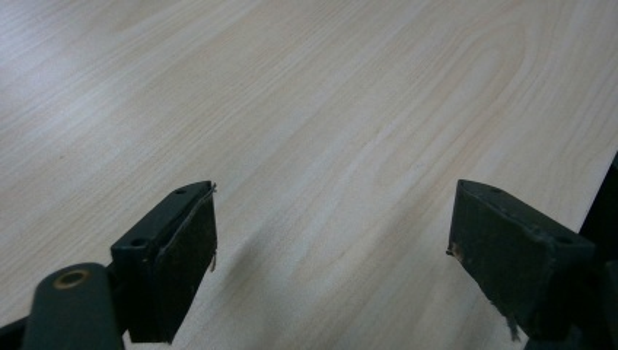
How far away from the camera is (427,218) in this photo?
0.12 m

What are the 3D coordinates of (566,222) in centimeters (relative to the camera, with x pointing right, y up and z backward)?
(9.4, -1.7, -11.5)

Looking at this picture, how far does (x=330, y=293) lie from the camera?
0.351 ft

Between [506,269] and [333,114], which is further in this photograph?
[333,114]

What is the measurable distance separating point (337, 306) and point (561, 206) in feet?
0.30

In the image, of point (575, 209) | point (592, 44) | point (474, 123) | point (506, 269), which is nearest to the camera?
point (506, 269)

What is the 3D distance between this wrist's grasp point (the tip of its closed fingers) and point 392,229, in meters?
0.03

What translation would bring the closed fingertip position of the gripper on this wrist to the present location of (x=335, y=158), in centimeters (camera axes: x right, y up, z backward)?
(0.2, 1.5, -2.0)

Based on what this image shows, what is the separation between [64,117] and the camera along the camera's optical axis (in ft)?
0.50

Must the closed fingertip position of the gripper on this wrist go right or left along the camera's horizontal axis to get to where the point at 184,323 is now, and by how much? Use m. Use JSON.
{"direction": "left", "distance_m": 0.051}

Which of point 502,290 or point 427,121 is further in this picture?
point 427,121

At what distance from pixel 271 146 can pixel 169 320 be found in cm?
8.4

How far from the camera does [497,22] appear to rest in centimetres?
17.2

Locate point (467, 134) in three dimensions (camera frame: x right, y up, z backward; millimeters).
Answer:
(68, 17, -136)

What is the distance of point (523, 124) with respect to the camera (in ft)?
0.45

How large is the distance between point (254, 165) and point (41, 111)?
0.12 metres

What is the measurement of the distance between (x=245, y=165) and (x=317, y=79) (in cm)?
5.8

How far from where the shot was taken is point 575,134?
13.3 centimetres

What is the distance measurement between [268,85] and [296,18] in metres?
0.06

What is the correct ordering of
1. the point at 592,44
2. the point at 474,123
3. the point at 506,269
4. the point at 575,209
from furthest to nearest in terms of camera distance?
1. the point at 592,44
2. the point at 474,123
3. the point at 575,209
4. the point at 506,269

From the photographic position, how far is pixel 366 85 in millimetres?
154

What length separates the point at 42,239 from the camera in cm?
12.2

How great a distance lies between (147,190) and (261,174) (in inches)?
1.88

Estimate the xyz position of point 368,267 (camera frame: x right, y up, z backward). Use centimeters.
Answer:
(2.1, -3.2, -11.1)

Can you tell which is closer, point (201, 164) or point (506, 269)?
point (506, 269)

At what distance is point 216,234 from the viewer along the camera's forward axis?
115 millimetres

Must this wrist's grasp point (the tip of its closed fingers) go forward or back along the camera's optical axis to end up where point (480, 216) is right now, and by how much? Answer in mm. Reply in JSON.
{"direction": "back", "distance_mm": 35}
